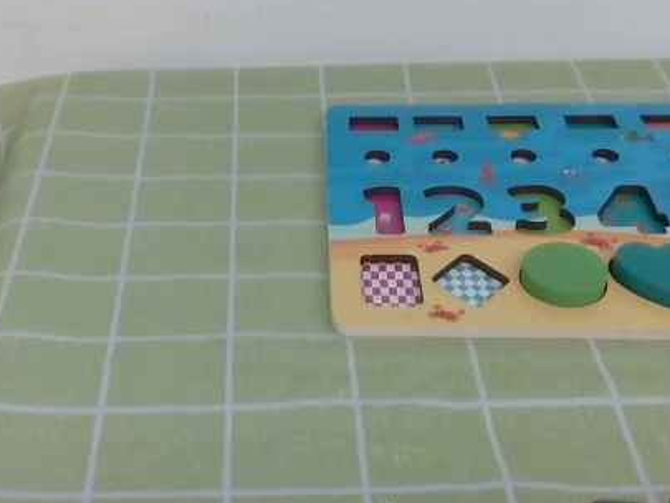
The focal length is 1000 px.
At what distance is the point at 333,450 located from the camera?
0.331 meters

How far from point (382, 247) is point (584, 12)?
252mm

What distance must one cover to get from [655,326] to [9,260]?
0.262 meters

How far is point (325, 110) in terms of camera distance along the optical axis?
1.794 feet

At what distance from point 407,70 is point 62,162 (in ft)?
0.691

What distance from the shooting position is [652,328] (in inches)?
15.59

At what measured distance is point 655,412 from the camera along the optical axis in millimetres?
361

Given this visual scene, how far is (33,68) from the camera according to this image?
58.0 cm

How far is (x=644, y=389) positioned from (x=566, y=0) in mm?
300

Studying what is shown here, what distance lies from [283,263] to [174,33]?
0.700ft

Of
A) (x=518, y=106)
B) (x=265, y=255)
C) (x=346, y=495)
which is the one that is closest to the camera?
(x=346, y=495)

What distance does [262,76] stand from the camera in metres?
0.579

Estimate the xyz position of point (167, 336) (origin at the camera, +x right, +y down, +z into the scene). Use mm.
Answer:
(-64, 33, 380)

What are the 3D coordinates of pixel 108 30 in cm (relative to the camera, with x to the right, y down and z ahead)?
(-12.9, -12.5, 57.3)

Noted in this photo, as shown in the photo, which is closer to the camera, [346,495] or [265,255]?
[346,495]

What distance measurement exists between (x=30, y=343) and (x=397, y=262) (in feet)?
0.502

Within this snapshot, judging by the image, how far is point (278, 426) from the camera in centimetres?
34.0

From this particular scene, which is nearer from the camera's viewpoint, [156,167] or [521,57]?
[156,167]

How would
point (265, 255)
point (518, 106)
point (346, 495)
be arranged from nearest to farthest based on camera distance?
point (346, 495) < point (265, 255) < point (518, 106)

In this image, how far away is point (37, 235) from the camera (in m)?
0.435

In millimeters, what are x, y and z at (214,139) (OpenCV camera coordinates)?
(-62, -58, 520)

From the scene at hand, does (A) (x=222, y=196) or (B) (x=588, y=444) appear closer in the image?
(B) (x=588, y=444)

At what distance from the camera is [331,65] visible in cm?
59.3
